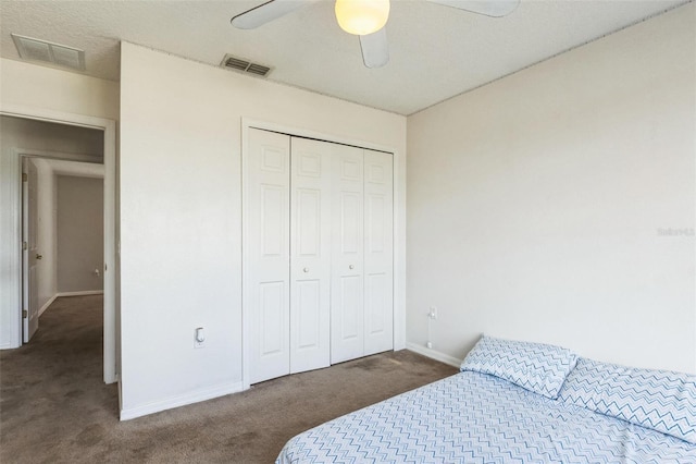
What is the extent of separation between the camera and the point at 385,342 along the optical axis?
3664 millimetres

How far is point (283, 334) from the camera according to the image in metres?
3.02

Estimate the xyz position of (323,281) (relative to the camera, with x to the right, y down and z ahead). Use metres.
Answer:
(-0.23, 0.46, 3.25)

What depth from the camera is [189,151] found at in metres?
2.57

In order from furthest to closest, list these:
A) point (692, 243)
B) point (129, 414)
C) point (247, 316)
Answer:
point (247, 316) > point (129, 414) > point (692, 243)

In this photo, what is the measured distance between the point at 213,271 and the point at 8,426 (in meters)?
1.51

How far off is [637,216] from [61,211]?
8.57m

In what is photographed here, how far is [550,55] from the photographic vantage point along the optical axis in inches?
98.4

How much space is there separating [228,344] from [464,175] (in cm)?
245

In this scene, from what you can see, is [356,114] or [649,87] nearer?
[649,87]

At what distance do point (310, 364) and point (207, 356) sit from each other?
93cm

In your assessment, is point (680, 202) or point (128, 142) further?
point (128, 142)

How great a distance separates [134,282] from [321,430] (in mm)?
1640

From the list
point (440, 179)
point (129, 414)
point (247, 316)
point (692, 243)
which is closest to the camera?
point (692, 243)

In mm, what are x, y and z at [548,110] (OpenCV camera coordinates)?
(1458, -881, 2549)

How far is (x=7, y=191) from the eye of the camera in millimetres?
3584

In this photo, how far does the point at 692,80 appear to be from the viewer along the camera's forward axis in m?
1.91

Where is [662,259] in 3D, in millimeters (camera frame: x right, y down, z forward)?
(1805, 159, 2012)

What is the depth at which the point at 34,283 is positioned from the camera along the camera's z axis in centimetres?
427

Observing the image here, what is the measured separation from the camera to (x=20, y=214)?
3742 mm

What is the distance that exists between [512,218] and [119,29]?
119 inches

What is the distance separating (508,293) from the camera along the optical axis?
2789mm
